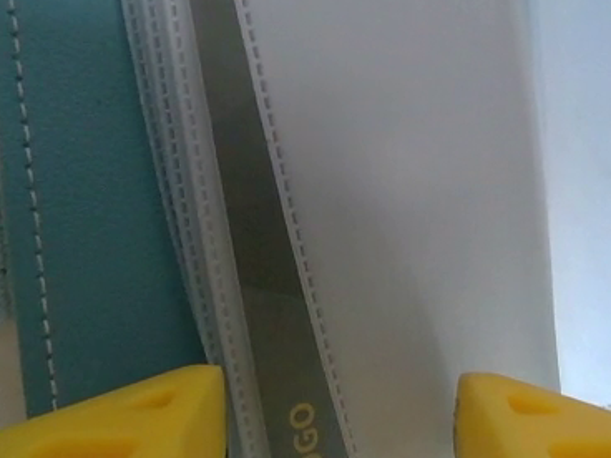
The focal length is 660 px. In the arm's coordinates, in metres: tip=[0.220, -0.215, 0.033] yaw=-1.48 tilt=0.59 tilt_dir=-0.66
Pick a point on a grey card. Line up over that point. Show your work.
Grey card: at (253, 309)
Going straight down, the gripper lands at: (338, 397)
Error right in the image ~ -0.012 m
Error up in the image ~ 0.013 m
Image right, in the arm's axes = (cos(yaw), sin(yaw)) = (cos(-1.48), sin(-1.48)) = (0.091, -0.996)
Image up, in the arm's axes = (-sin(yaw), cos(yaw)) = (0.996, 0.091)
Move = error right * image right + error up * image up = -0.012 * (0.091, -0.996) + 0.013 * (0.996, 0.091) = (0.012, 0.013) m
Target = tip + move = (0.220, -0.215) + (0.012, 0.013) = (0.232, -0.202) m
Length of the move = sqrt(0.012**2 + 0.013**2) = 0.018 m
Lined up to begin with (within 0.02 m)? 0.018 < 0.02, so yes
